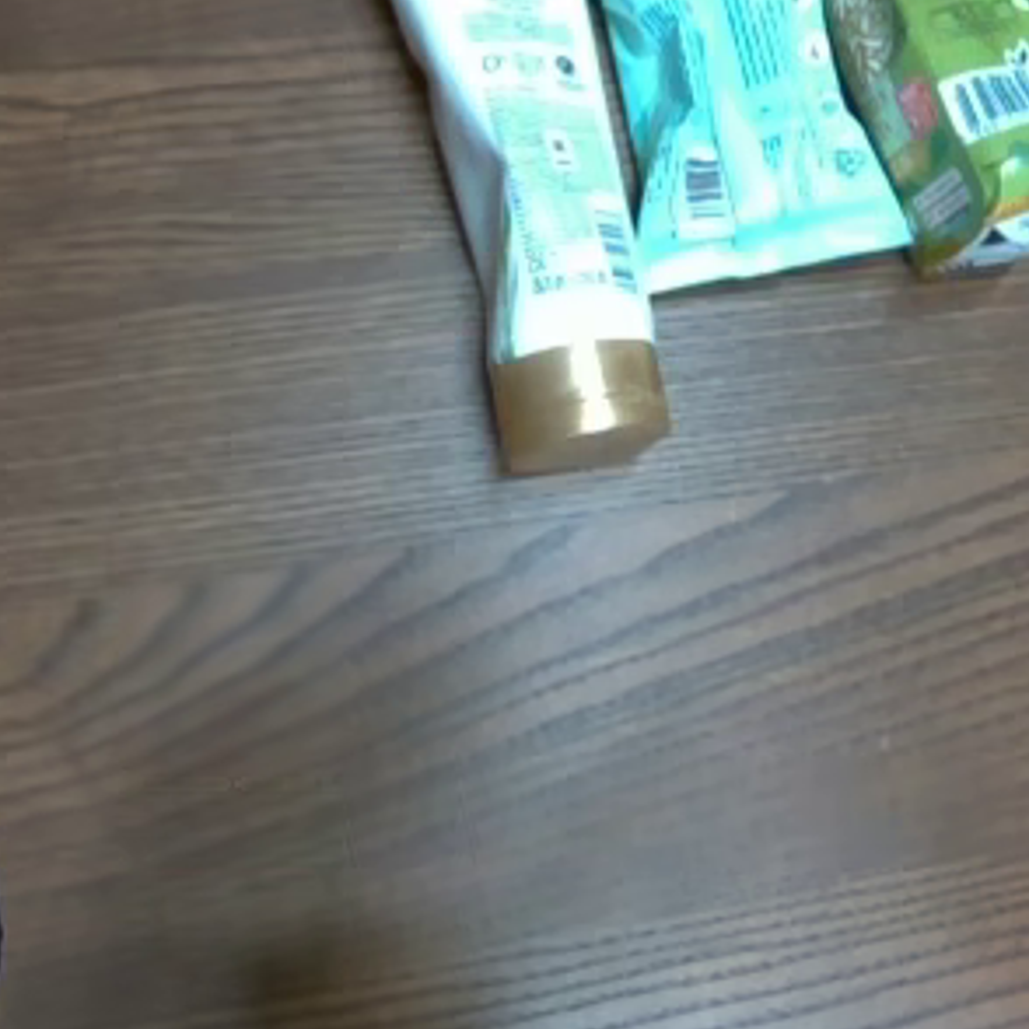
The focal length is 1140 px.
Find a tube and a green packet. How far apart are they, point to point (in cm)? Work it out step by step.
Tube: at (603, 397), depth ≈ 30.6 cm
Green packet: at (953, 68), depth ≈ 31.8 cm
Gap in the image plane ≈ 13.6 cm
Depth gap = 31.8 − 30.6 = 1.2 cm
Total distance = √(gap in the image plane² + depth gap²) = √(13.6² + 1.2²) = 13.7 cm
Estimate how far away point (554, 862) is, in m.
0.337
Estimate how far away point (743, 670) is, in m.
0.349
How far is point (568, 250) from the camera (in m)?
0.309
